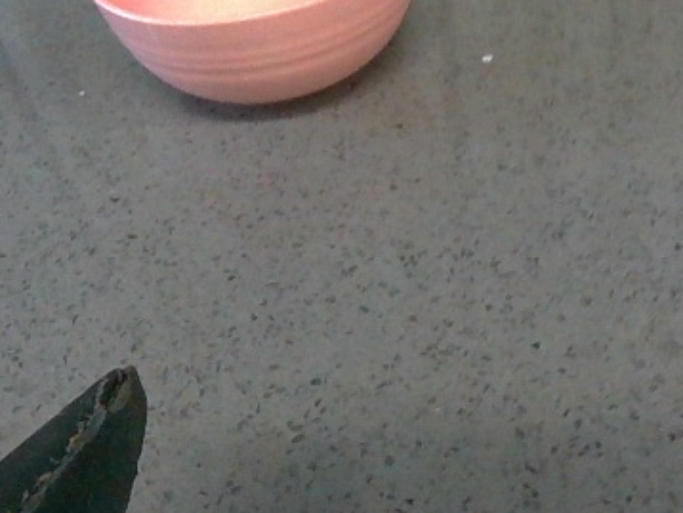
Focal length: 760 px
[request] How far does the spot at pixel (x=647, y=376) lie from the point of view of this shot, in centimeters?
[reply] 19.5 centimeters
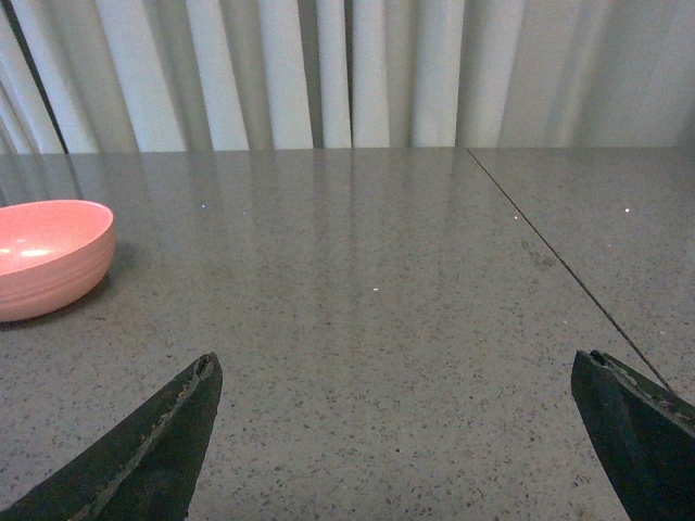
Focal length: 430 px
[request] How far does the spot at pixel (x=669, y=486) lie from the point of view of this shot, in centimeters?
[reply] 7.4 centimeters
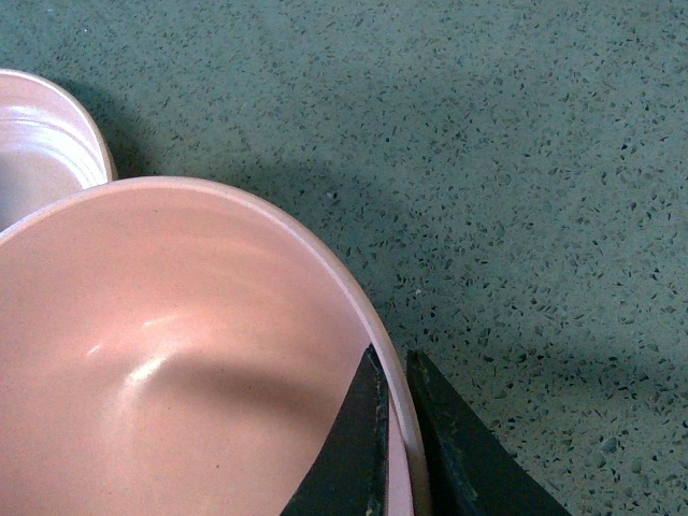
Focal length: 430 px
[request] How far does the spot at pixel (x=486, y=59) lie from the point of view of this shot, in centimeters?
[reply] 16.9 centimeters
